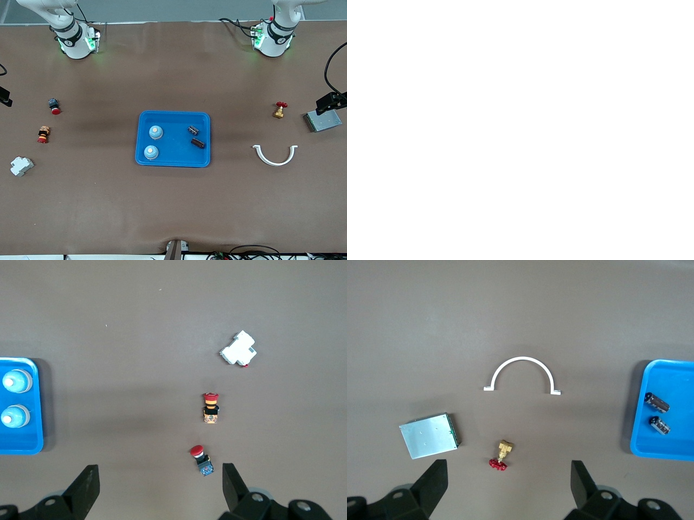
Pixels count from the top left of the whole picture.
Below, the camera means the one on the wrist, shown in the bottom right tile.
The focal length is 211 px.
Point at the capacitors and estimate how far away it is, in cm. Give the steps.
Location: (656, 402)
Edge pixels: (645, 395), (668, 410)
Apparent size = √((668 − 645)² + (410 − 395)²) = 27 px
Real size ≈ 6.8 cm
Distance from the camera = focal length × real size ÷ apparent size = 211 × 6.8 ÷ 27 = 53.1 cm
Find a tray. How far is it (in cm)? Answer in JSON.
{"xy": [639, 446], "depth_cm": 57.8}
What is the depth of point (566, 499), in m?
0.622
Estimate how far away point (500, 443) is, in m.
0.592
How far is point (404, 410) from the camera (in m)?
0.575
